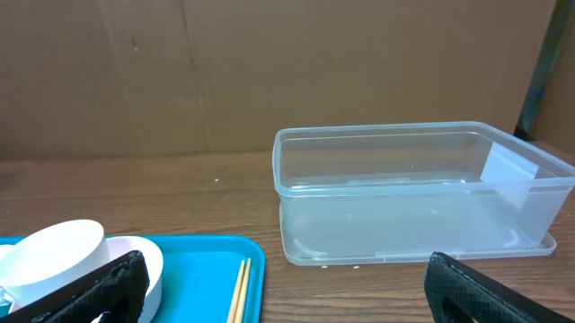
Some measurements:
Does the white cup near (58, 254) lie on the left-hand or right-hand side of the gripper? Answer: left
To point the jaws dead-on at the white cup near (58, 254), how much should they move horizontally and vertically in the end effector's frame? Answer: left: 7 inches, down: 4 inches
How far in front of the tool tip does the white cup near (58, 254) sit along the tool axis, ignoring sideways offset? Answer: 4 inches
